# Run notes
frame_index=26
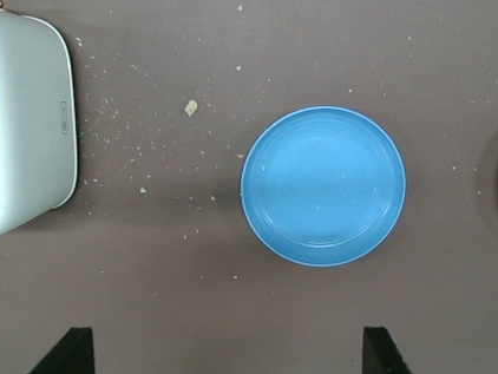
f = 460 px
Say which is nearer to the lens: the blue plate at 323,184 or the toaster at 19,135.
The toaster.
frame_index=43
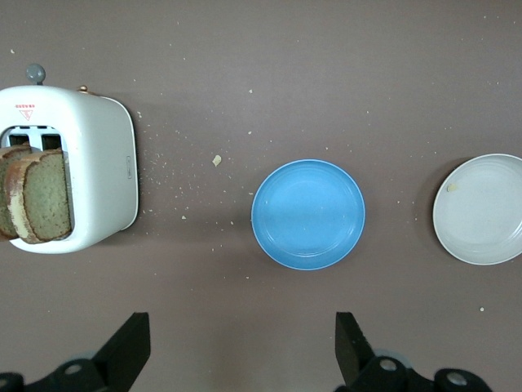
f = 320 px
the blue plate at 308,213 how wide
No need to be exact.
20 cm.
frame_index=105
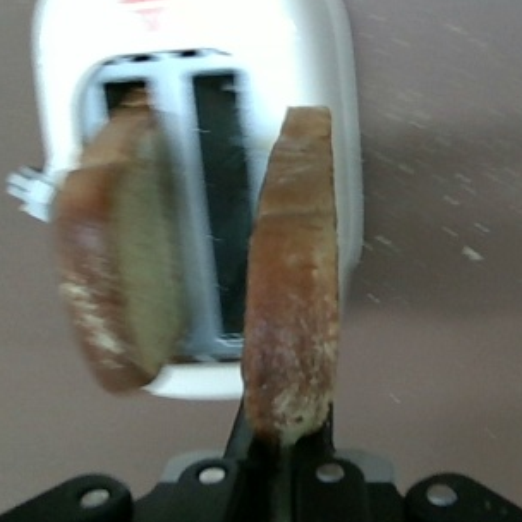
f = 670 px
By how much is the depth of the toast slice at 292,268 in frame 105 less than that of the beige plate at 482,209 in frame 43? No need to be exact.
42 cm.
